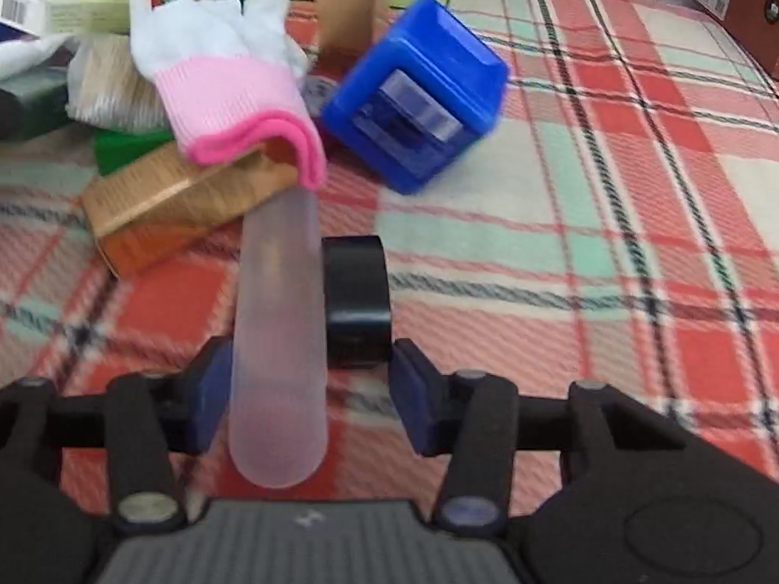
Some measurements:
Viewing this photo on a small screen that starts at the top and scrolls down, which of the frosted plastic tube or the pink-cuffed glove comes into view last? the frosted plastic tube
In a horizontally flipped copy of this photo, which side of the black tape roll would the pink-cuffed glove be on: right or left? right
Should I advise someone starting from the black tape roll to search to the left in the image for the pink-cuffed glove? yes
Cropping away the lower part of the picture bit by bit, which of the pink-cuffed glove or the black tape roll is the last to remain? the pink-cuffed glove
